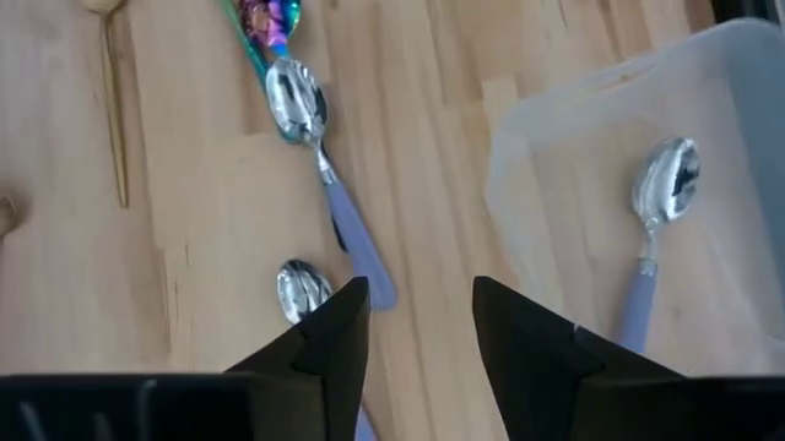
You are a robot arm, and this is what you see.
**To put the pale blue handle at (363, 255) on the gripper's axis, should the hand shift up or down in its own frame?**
down

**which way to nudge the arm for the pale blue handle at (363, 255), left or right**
left

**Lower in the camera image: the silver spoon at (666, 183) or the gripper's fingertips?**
the gripper's fingertips

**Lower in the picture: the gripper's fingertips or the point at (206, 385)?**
the point at (206, 385)

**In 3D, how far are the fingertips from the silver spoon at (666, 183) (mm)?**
194

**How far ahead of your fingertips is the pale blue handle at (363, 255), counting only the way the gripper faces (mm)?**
128

